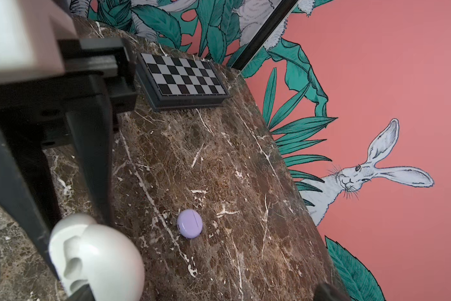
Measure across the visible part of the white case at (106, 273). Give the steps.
True size ~ 4.8 cm
Endpoints: (52, 231), (139, 299)
Apparent size = sqrt((139 - 52)**2 + (299 - 231)**2) = 110 px
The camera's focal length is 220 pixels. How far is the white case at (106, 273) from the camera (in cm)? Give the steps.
Distance from the camera = focal length * true size / apparent size = 220 * 4.8 / 110 = 9.6 cm
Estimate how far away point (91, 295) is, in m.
0.087
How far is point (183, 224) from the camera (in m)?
0.380
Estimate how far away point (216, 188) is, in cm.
48.9
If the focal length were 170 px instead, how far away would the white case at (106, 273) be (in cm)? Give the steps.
Distance from the camera = focal length * true size / apparent size = 170 * 4.8 / 110 = 7.4 cm
